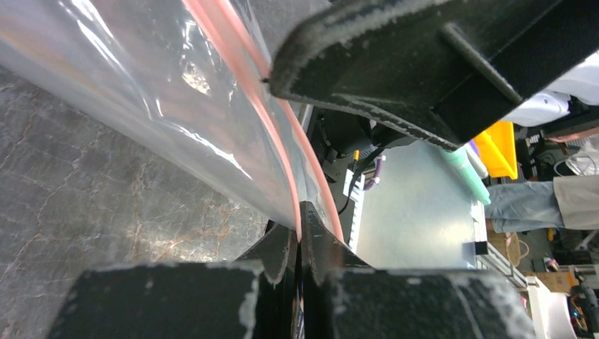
What's the distance from my viewpoint to the surface at <16, 99> (cm)? -> Along the camera's viewing axis, the surface at <16, 99> is 19.3 centimetres out.
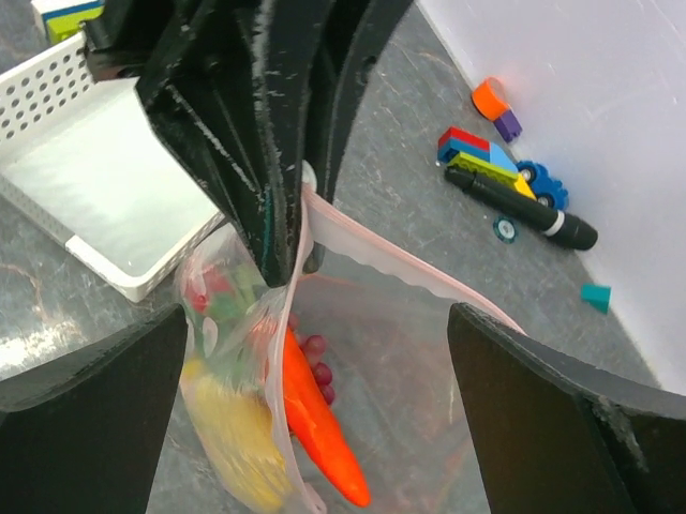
What's the distance from my viewpoint to the surface at <608, 428> (cm)? -> Along the camera's viewing axis, the surface at <608, 428> is 6.9 centimetres out.
